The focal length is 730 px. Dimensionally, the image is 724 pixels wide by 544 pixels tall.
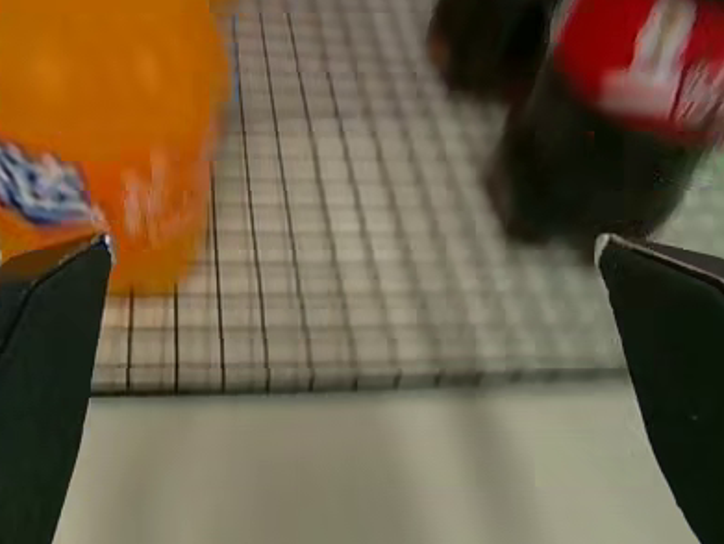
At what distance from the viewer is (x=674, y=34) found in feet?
0.640

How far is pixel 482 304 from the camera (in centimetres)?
25.5

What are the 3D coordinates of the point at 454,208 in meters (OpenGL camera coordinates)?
(0.034, 0.024, -0.274)

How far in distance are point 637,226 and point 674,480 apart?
0.166 meters

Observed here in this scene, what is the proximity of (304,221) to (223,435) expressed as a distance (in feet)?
0.292

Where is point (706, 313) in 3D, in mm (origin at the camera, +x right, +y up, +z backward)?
(38, -4, -84)

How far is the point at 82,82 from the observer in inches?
5.95

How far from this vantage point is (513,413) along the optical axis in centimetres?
23.2

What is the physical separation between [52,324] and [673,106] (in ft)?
0.600

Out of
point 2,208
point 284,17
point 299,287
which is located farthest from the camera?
point 284,17

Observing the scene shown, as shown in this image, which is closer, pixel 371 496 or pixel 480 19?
pixel 371 496

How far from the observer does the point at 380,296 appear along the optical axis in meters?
0.251

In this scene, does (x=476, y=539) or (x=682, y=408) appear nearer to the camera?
(x=682, y=408)

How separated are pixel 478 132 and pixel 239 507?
183mm

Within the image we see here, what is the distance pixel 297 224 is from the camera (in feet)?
0.867

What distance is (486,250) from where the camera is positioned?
0.266m

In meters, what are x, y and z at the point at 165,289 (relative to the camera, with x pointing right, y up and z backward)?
(-0.059, -0.005, -0.217)

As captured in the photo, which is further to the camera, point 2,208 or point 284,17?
point 284,17

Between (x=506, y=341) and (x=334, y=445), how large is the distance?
0.232 feet

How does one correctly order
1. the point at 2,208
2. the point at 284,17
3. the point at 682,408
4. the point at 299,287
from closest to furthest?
the point at 682,408 → the point at 2,208 → the point at 299,287 → the point at 284,17

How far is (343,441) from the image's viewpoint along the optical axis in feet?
0.703

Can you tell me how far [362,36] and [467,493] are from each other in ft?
0.715

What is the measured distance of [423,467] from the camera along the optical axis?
0.215 metres
